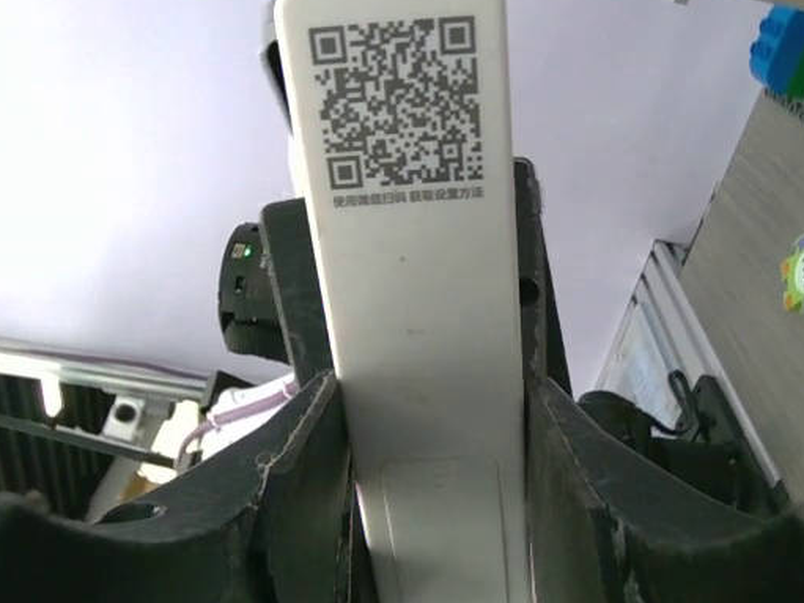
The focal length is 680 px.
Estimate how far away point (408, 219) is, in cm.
11.4
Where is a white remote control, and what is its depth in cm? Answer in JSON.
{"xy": [394, 36], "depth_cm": 10.3}
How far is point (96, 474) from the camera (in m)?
4.245
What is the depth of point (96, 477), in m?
4.252
